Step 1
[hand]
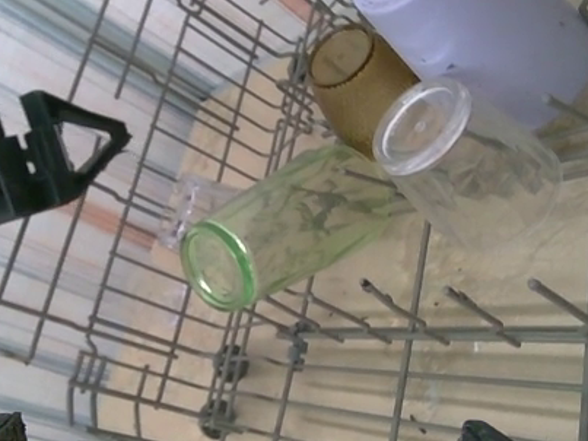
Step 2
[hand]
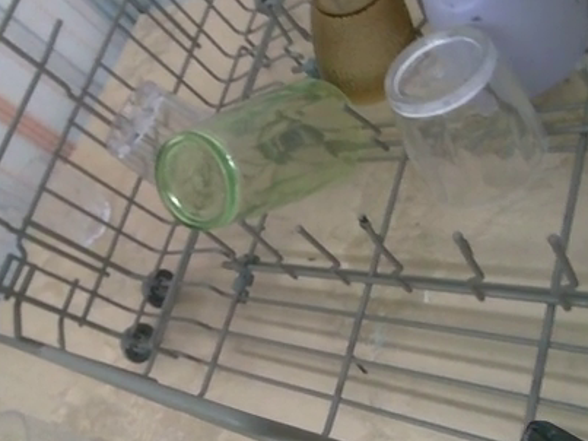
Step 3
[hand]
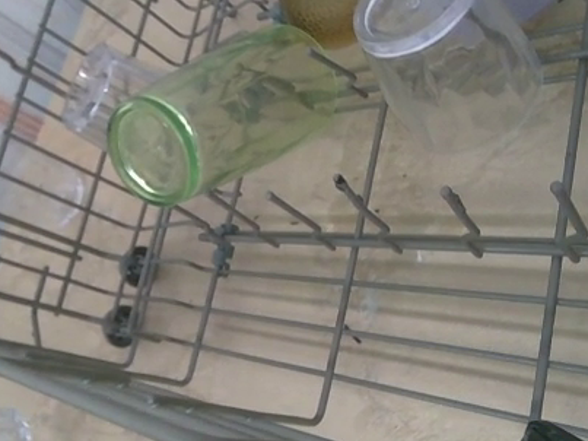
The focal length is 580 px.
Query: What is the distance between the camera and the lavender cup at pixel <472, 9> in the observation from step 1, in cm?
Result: 28.8 centimeters
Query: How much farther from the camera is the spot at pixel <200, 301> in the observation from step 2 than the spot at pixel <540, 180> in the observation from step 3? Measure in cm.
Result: 16.6 centimeters
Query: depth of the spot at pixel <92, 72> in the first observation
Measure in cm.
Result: 87.5 centimeters
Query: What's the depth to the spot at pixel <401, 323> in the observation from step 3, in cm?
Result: 34.7 centimeters
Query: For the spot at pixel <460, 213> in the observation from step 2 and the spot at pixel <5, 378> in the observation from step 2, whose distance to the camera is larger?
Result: the spot at pixel <5, 378> in the observation from step 2
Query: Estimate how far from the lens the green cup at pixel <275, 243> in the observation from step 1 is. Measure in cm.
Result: 35.4 centimeters
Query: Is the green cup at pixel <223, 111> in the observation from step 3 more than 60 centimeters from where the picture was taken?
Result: nope
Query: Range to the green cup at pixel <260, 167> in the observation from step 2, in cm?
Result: 34.1 centimeters
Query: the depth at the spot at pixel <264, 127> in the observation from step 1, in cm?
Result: 71.3 centimeters
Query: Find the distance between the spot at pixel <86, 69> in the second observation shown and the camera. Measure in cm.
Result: 85.3 centimeters
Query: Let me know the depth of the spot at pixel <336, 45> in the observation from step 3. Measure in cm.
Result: 38.6 centimeters
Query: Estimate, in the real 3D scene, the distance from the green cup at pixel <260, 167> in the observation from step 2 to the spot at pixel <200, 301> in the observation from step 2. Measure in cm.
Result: 19.8 centimeters
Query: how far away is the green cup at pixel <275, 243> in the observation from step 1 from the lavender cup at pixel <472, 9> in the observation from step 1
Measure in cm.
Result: 16.3 centimeters
